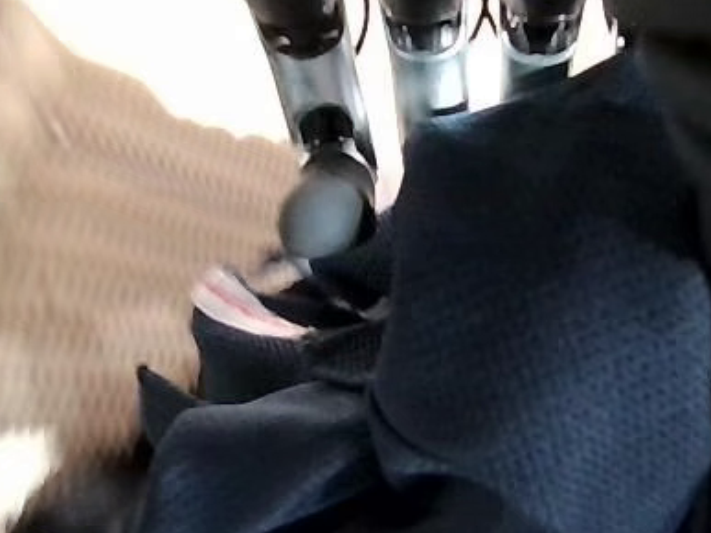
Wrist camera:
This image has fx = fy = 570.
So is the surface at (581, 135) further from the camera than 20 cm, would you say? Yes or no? No.
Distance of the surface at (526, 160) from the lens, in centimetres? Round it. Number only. 8
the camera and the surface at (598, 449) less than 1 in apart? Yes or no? No.
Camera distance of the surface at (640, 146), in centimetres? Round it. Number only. 7
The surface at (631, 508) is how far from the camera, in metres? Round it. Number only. 0.06
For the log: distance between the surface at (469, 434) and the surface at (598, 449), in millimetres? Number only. 16
